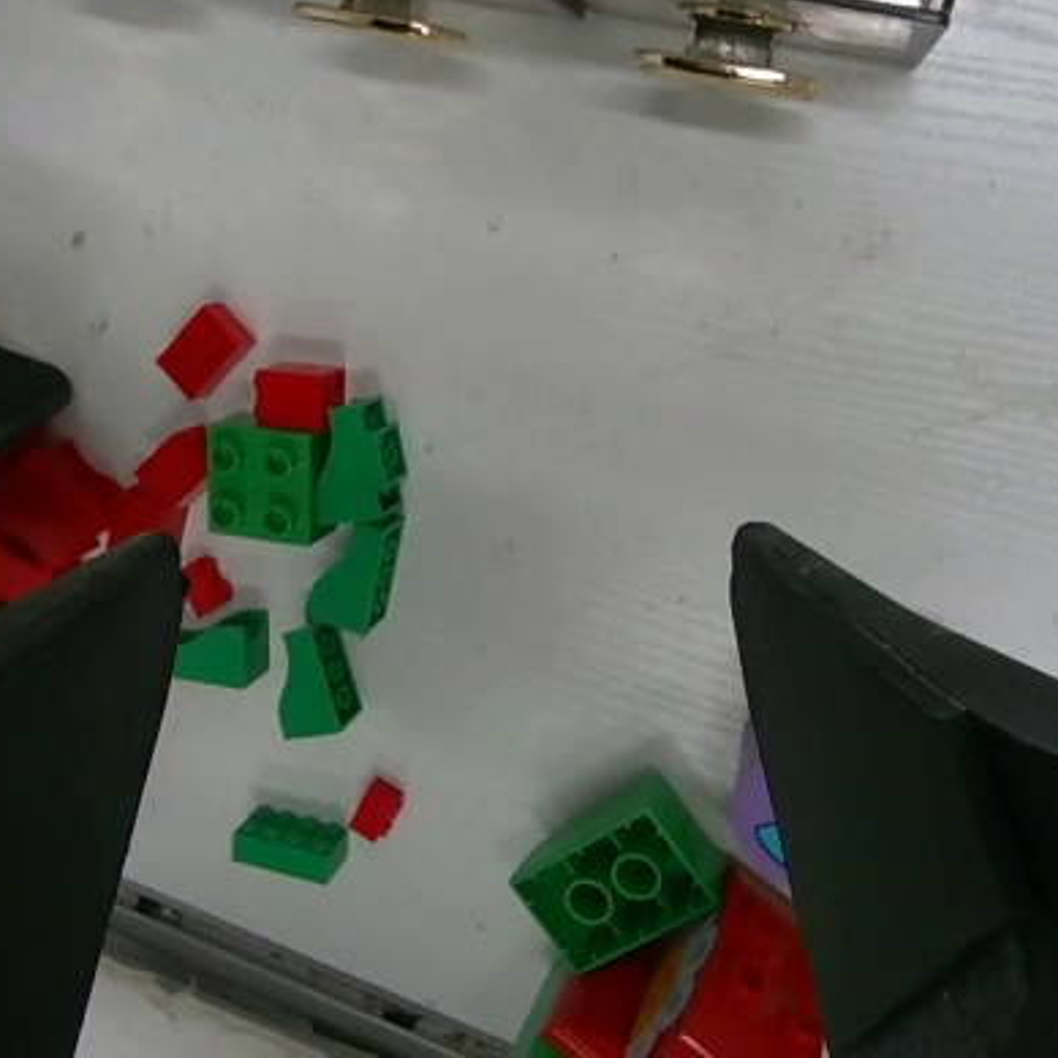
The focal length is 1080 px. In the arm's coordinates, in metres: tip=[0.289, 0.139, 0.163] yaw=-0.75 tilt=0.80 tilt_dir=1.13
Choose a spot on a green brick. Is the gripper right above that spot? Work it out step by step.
Green brick: at (629, 868)
Where the gripper would land: (632, 423)
Error right in the image: about 0.002 m
Error up in the image: about -0.118 m
Image right, in the arm's axes = (cos(yaw), sin(yaw)) = (cos(-0.75), sin(-0.75)) = (0.732, -0.682)
Image up, in the arm's axes = (-sin(yaw), cos(yaw)) = (0.682, 0.732)
Move = error right * image right + error up * image up = 0.002 * (0.732, -0.682) + (-0.118) * (0.682, 0.732) = (-0.079, -0.088) m
Target = tip + move = (0.289, 0.139) + (-0.079, -0.088) = (0.210, 0.051) m
Distance to move = sqrt((-0.079)^2 + (-0.088)^2) = 0.118 m
Lined up (within 0.02 m)? 0.118 >= 0.02, so no
